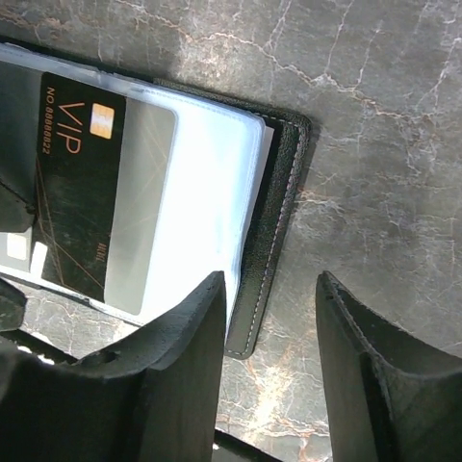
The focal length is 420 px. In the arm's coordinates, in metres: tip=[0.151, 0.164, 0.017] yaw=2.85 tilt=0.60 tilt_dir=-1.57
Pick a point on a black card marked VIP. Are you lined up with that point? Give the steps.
Black card marked VIP: pixel (83, 110)
Where the gripper would land, going straight down: (278, 263)
Offset right in the picture ≈ -0.069 m
Offset up in the picture ≈ 0.057 m
Picture right, in the arm's axes = (cos(yaw), sin(yaw)) = (cos(2.85), sin(2.85)) = (-0.958, 0.287)
Picture up, in the arm's axes = (-sin(yaw), cos(yaw)) = (-0.287, -0.958)
Move = offset right × picture right + offset up × picture up = -0.069 × (-0.958, 0.287) + 0.057 × (-0.287, -0.958) = (0.050, -0.074) m
Goal = tip + move = (0.151, 0.164) + (0.050, -0.074) = (0.201, 0.090) m
Length of the move = √(0.050² + (-0.074)²) = 0.089 m
Lined up (within 0.02 m)? 0.089 ≥ 0.02, so no
